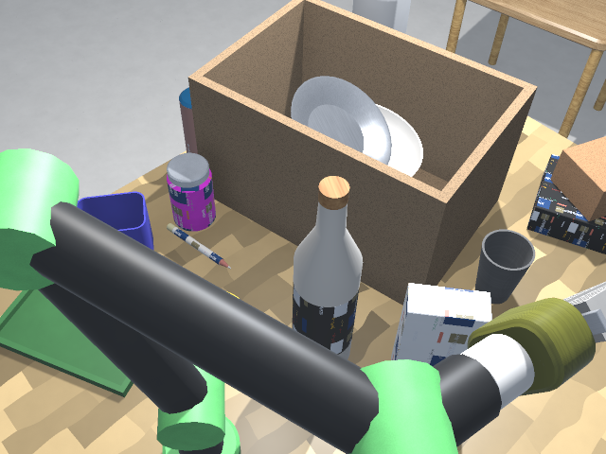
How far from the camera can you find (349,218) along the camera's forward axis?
88.9 cm

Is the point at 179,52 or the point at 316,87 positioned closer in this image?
the point at 316,87

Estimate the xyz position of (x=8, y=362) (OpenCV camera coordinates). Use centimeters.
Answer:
(-37.3, 17.2, 87.0)

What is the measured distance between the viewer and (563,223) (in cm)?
99.8

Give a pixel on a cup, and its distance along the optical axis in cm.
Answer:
[507, 255], 93.9 cm

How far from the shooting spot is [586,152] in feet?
3.23

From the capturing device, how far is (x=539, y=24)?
172.9 centimetres

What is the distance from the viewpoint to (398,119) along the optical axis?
101.8cm

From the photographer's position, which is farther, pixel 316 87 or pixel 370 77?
pixel 370 77

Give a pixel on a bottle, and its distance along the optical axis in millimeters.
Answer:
(328, 273), 721 millimeters

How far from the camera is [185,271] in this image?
44.6cm

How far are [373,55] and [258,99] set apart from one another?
186 mm

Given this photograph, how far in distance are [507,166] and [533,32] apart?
5.579 ft

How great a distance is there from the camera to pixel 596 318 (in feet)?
1.59

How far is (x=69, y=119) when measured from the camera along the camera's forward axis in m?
2.12

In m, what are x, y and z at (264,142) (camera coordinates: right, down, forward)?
(-0.050, -0.110, 0.894)

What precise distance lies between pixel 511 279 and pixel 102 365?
1.750 feet

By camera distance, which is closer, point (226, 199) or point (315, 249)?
point (315, 249)

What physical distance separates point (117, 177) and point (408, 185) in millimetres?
1351
